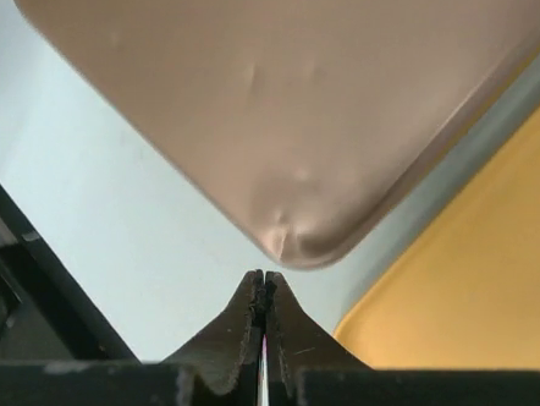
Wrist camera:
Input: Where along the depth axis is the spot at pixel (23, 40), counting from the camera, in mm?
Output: 289
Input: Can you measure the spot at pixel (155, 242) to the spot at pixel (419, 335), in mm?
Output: 147
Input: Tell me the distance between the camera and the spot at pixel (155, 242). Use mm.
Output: 266
